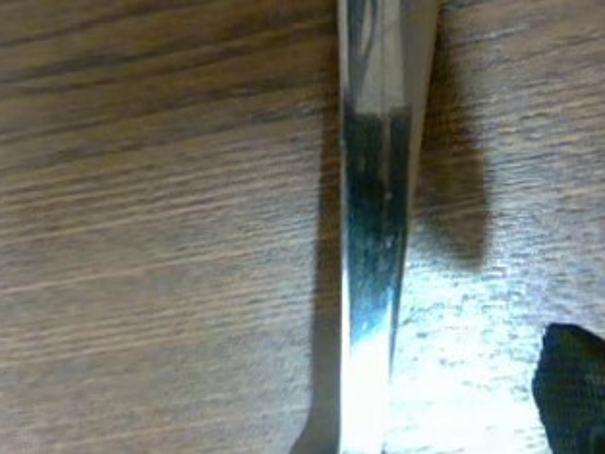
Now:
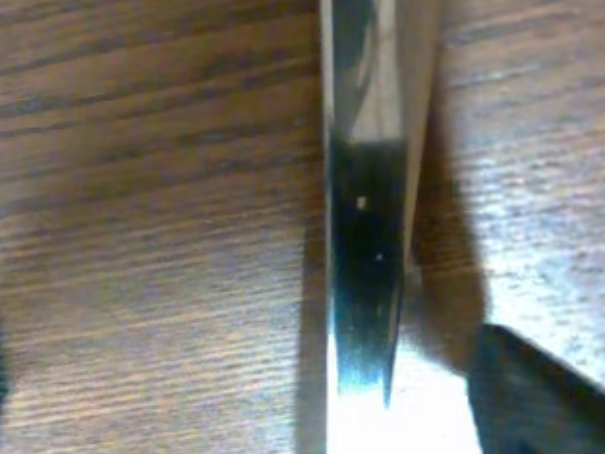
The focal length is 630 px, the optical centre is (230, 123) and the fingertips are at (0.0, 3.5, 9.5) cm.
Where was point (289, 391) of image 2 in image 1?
[305, 324]
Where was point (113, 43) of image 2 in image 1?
[153, 6]
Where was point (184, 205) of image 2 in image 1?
[213, 154]
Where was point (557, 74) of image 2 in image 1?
[544, 33]
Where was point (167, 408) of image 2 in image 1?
[195, 340]
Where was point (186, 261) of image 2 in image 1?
[215, 205]
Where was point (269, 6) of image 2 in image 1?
out of view
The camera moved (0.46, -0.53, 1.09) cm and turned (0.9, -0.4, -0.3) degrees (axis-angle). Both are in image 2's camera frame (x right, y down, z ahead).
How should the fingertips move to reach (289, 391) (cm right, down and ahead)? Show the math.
In image 1: (305, 324)
Lens distortion: small
Corrected for the turn = (305, 324) rotated by (-0.9, 0.4, 0.3) degrees = (309, 336)
Parallax in y = 336 - 391 = -55 px
Pixels from centre = 336 - 123 = 213 px
Depth = (focal length * move down - pixels from centre * move ahead) / parallax = (630 * (-0.53) - 213 * 1.09) / (-55) = (-333.9 - 232.17) / (-55) = -566.07 / (-55) = 10.3 cm
Right of the camera = (x - centre x) * depth / focal length = (289 - 230) * 10.3 / 630 = 1.0 cm
Down from the camera = (y - centre y) * depth / focal length = (391 - 123) * 10.3 / 630 = 4.4 cm
Offset = (right, down, depth) - fingertips = (1.0, 4.4, 10.3) - (0.0, 3.5, 9.5) = (1.0, 0.9, 0.8) cm
Between the fingers? maybe
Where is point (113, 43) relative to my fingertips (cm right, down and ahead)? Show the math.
In image 1: (153, 6)
Lens distortion: small
Corrected for the turn = (153, 6) rotated by (-0.9, 0.4, 0.3) degrees = (158, 16)
Parallax in x = 158 - 113 = 45 px
Pixels from centre = 158 - 230 = -72 px
Depth = (focal length * move right - pixels from centre * move ahead) / parallax = (630 * 0.46 - (-72) * 1.09) / 45 = (289.8 - (-78.48)) / 45 = 368.28 / 45 = 8.2 cm
Right of the camera = (x - centre x) * depth / focal length = (113 - 230) * 8.2 / 630 = -1.5 cm
Down from the camera = (y - centre y) * depth / focal length = (43 - 123) * 8.2 / 630 = -1.0 cm
Offset = (right, down, depth) - fingertips = (-1.5, -1.0, 8.2) - (0.0, 3.5, 9.5) = (-1.5, -4.5, -1.3) cm
Between the fingers? no
